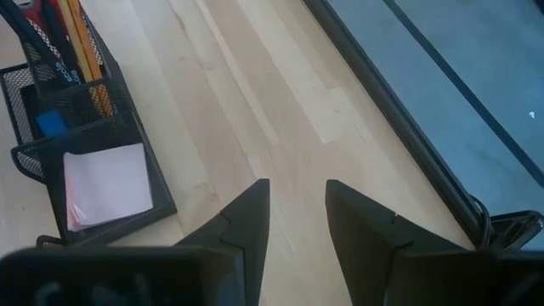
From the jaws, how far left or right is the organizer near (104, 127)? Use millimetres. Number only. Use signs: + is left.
+171
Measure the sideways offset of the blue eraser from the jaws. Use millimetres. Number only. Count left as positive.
+230
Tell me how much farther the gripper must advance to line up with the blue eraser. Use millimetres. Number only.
167
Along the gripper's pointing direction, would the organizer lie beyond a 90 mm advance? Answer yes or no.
yes
